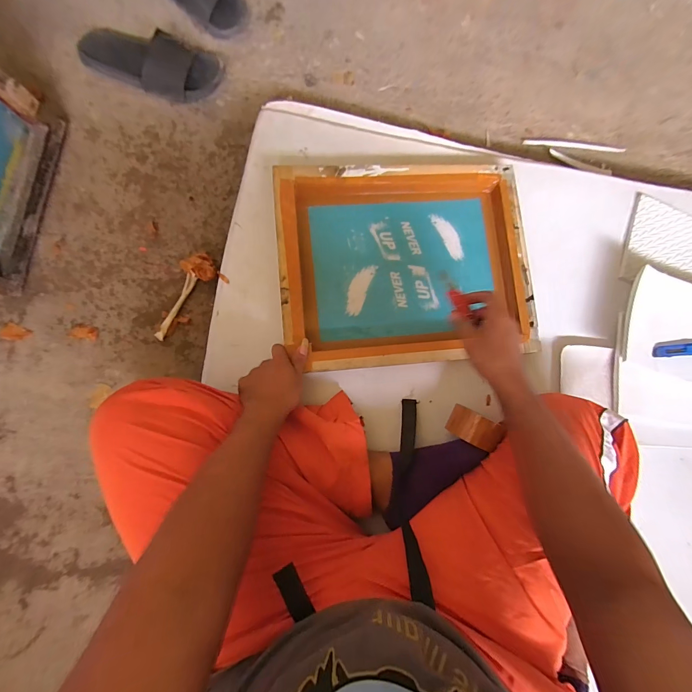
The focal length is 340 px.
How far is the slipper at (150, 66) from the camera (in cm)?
69.6
